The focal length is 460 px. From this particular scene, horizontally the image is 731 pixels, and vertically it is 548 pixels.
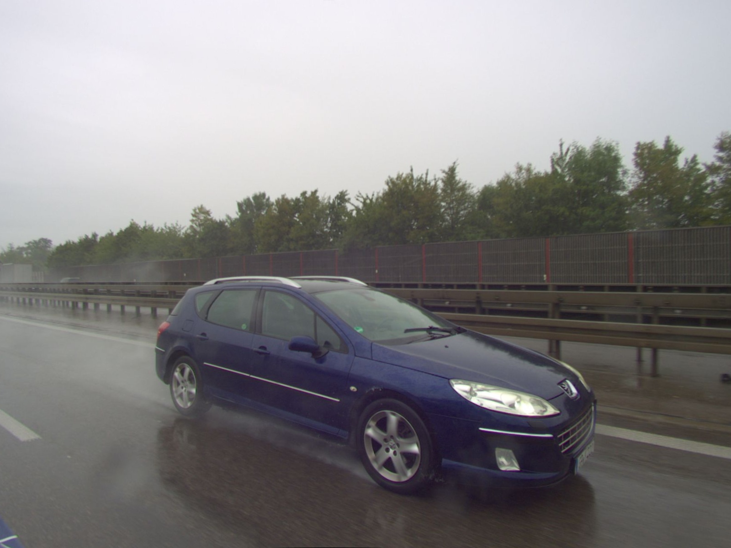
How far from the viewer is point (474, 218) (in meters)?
33.5

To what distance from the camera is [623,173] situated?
28156 mm

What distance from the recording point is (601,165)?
2747 centimetres

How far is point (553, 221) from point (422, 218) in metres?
9.03

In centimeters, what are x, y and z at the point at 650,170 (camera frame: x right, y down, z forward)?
(1565, -556, 2642)

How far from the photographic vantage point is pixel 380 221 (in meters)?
34.3

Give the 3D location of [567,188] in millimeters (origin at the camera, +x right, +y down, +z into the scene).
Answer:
(11681, -4829, 27514)

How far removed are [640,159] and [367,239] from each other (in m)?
17.5

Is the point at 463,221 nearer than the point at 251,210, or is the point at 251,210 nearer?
the point at 463,221

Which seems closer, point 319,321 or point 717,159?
point 319,321

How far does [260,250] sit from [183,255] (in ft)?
54.7

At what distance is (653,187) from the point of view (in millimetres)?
25769

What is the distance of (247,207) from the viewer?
1784 inches

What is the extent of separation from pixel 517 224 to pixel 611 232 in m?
5.49

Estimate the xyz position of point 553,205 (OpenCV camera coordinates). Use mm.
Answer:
(10920, -3877, 27579)

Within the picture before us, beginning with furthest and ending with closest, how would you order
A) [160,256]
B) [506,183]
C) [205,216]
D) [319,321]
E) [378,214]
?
[160,256], [205,216], [378,214], [506,183], [319,321]

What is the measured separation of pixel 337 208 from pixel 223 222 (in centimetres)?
1720

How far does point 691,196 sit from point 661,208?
4.81 feet

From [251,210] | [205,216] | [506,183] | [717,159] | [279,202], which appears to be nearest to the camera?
[717,159]

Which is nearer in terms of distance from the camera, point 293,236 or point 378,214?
point 378,214

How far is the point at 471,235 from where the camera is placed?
99.8ft

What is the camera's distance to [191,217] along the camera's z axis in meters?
54.6

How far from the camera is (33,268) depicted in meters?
67.2
